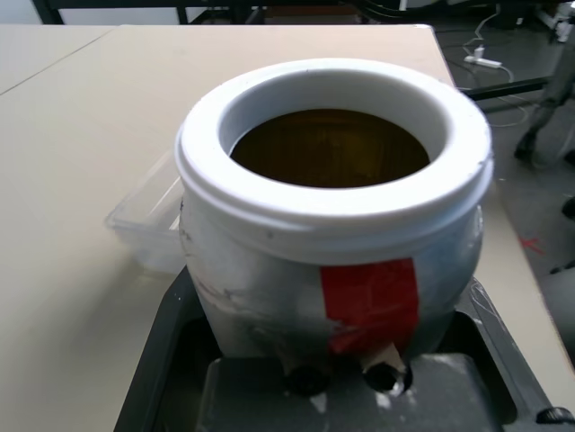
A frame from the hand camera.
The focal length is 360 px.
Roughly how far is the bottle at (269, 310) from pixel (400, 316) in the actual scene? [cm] 2.3 cm
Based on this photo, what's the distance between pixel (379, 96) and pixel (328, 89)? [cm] 1.1 cm
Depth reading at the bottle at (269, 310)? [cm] 6.1 cm
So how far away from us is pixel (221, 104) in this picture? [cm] 6.9 cm
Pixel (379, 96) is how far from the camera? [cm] 7.7 cm
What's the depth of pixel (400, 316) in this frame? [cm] 6.2 cm
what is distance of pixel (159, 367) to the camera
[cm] 7.0 cm
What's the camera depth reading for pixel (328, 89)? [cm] 7.9 cm
